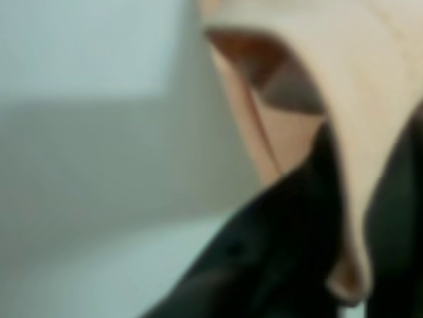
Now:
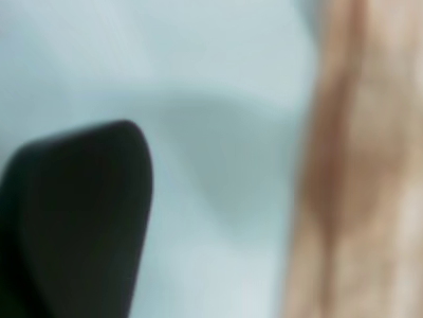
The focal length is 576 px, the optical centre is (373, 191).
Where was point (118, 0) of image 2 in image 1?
out of view
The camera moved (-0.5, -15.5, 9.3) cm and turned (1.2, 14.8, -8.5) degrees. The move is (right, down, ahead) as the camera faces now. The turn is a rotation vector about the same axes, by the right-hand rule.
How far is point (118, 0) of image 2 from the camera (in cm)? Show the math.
In image 1: out of view, so can't triangulate
Depth ≈ 17.7 cm
